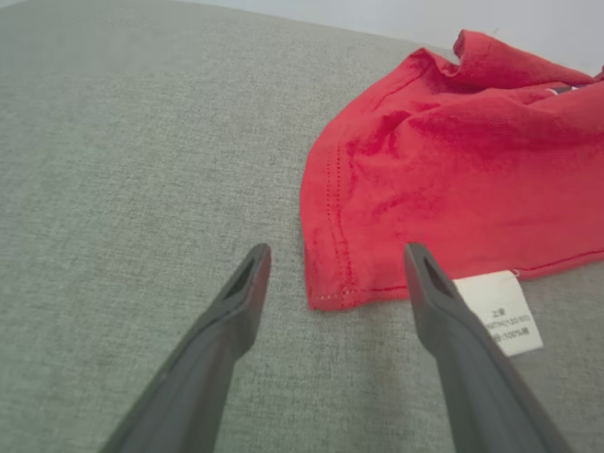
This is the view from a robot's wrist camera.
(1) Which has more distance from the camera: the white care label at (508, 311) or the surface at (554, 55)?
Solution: the surface at (554, 55)
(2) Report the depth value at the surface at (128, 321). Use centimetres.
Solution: 12.3 cm
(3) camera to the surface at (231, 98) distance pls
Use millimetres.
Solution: 211 mm
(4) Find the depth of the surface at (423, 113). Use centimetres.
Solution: 17.1 cm
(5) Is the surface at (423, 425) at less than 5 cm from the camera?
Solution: no
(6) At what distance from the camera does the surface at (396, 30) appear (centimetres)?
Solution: 51.8 cm
